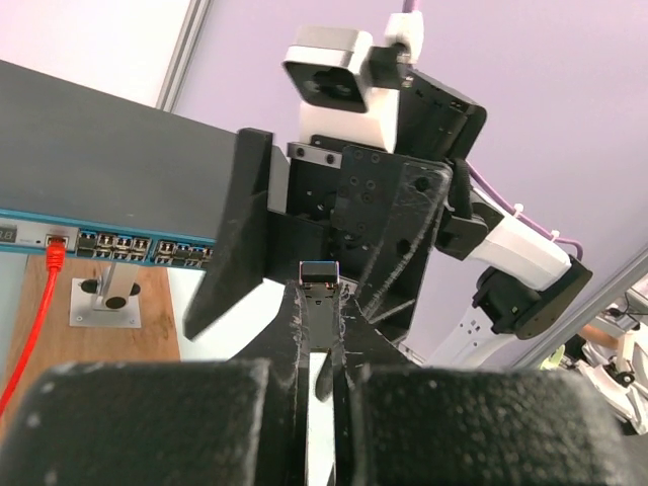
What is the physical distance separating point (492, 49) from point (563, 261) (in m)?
0.442

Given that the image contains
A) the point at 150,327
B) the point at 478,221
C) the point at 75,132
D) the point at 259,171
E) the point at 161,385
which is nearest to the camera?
the point at 161,385

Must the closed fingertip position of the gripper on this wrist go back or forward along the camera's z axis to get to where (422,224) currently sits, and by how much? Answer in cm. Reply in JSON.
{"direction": "forward", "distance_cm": 5.7}

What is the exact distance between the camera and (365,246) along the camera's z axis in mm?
253

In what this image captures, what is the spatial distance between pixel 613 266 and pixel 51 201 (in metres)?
0.952

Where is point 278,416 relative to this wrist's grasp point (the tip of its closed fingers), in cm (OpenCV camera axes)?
(-0.4, 0.4, -10.0)

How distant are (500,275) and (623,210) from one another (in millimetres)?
424

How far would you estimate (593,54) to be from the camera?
67.7 cm

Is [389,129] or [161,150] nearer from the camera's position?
[389,129]

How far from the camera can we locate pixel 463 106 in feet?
0.912

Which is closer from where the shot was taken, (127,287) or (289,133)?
(127,287)

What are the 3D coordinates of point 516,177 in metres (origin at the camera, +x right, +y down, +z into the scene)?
(0.378, -0.136, 0.784)

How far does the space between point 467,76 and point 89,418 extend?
0.825 metres

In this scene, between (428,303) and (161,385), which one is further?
(428,303)

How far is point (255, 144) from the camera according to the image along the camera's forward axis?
0.228 m

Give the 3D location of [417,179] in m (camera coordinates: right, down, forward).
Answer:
(0.049, -0.036, 0.215)

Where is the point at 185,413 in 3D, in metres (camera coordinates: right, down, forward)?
(-0.011, 0.014, 0.032)

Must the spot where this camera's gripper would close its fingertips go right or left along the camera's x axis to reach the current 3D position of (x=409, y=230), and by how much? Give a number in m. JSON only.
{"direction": "right", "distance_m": 0.045}

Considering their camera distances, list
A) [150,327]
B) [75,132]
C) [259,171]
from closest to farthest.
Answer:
[259,171] < [75,132] < [150,327]

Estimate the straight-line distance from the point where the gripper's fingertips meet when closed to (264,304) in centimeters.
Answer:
71.8

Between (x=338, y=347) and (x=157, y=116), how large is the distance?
561 mm

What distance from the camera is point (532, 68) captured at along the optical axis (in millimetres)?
705

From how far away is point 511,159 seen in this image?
0.773 m

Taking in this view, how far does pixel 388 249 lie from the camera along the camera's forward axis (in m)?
0.205

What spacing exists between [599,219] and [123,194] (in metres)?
0.839

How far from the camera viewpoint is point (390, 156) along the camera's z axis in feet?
0.753

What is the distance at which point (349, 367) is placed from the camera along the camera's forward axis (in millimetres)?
73
